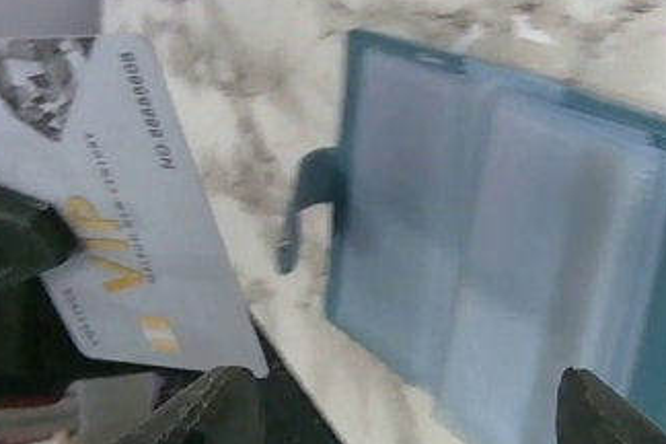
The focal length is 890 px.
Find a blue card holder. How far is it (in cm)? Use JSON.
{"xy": [537, 206], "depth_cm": 22.2}
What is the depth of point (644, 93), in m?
0.204
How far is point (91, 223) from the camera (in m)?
0.191
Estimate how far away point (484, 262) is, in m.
0.242
